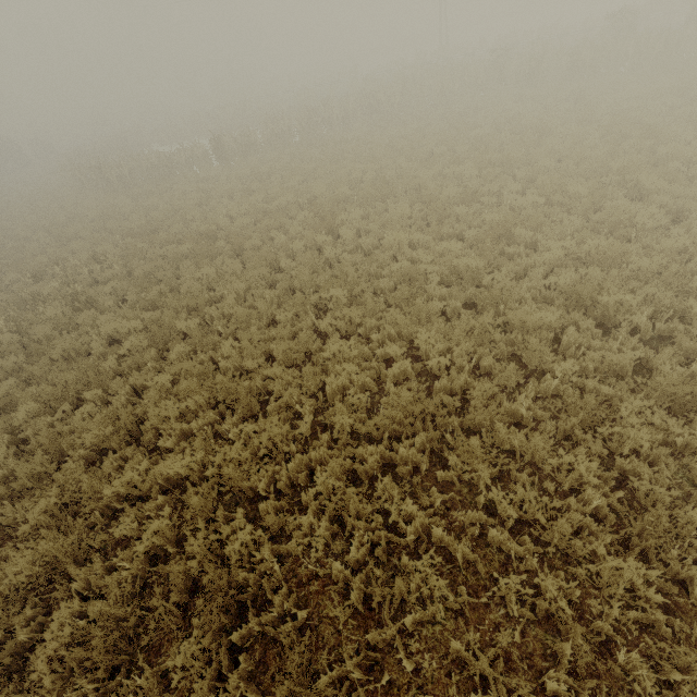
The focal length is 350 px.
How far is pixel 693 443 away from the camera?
441 centimetres

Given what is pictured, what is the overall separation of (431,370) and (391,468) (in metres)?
1.99

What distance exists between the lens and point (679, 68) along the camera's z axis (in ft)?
56.3

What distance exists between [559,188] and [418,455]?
30.5 feet

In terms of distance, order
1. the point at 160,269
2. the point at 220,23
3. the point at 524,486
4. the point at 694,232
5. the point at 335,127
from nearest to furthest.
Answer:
the point at 524,486, the point at 694,232, the point at 160,269, the point at 335,127, the point at 220,23

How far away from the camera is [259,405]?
6.67m

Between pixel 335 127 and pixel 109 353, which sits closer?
pixel 109 353

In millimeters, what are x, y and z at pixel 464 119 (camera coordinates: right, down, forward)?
(6173, -12200, 18547)

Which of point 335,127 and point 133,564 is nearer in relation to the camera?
point 133,564

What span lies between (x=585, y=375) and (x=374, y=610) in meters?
4.82

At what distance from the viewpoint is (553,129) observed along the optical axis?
1450 centimetres

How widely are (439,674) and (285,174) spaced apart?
17510 millimetres

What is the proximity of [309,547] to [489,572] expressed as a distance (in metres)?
2.24

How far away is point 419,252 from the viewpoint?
29.2ft

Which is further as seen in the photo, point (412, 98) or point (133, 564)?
point (412, 98)

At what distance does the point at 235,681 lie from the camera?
3539 millimetres

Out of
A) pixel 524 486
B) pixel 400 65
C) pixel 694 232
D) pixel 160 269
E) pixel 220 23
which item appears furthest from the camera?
pixel 220 23

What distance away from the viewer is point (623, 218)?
832 centimetres

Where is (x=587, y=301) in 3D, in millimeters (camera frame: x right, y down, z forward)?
(4386, -869, 6395)

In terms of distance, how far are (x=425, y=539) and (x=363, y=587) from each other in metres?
0.97

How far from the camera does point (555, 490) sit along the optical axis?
4.59 metres

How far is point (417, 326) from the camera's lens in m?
6.98

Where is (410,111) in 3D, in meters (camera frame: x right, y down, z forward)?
(3.93, -15.11, 22.23)
